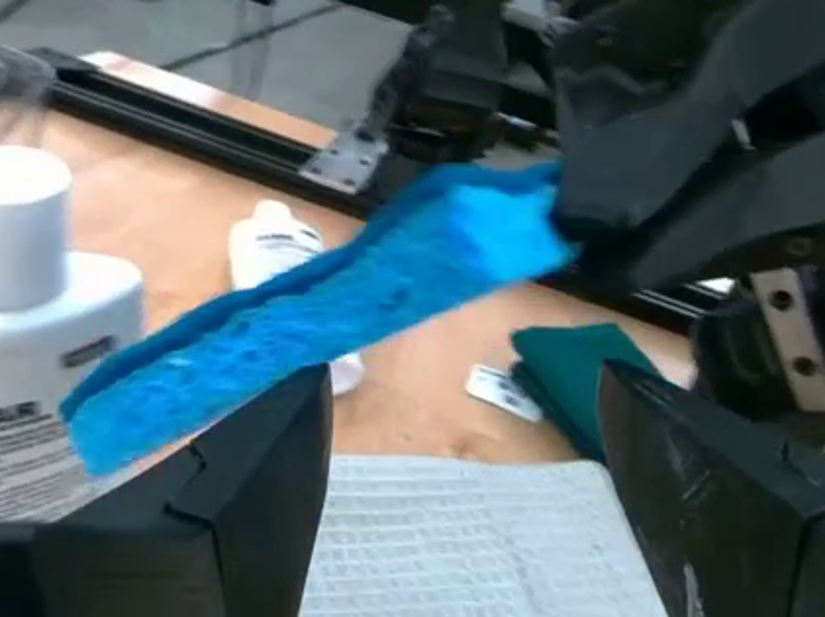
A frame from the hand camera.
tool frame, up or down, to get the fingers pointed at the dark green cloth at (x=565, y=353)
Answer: Move the gripper down.
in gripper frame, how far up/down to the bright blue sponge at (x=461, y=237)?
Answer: It's 2.3 centimeters up.
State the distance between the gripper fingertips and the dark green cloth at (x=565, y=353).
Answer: Close to 31.6 centimeters.
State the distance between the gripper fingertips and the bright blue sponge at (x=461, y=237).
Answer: Close to 2.5 centimeters.
